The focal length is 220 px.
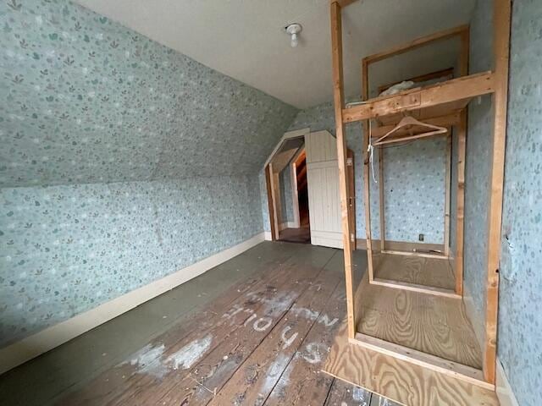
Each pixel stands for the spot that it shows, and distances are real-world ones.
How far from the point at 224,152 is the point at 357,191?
215 cm

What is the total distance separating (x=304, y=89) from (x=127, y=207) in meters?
2.55

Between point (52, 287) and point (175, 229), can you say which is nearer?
point (52, 287)

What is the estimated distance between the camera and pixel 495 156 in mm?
1105

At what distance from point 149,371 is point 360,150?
3.52 m

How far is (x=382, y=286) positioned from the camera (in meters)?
2.34

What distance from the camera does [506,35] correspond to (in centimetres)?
102

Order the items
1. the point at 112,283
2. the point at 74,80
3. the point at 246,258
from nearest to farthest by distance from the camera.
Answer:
the point at 74,80 → the point at 112,283 → the point at 246,258

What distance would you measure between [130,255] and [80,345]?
843 millimetres

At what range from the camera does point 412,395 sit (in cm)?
123

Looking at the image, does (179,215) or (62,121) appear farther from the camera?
(179,215)

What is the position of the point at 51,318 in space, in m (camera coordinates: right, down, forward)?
(-1.88, 0.99, 1.90)

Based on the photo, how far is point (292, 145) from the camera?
468cm

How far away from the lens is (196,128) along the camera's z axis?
2508mm

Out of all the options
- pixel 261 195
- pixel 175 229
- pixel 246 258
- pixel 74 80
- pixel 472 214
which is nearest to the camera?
pixel 74 80

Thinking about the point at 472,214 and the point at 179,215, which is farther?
the point at 179,215

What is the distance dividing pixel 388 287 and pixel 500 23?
7.04 ft

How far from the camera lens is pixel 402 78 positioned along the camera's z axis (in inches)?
108

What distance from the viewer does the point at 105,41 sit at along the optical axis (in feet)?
4.73

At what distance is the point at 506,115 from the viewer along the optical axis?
107 cm

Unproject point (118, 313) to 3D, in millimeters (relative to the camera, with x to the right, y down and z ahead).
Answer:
(-1581, 1143, 2291)

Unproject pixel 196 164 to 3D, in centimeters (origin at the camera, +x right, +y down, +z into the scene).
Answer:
(-100, -52, 298)

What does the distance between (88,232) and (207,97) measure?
175cm
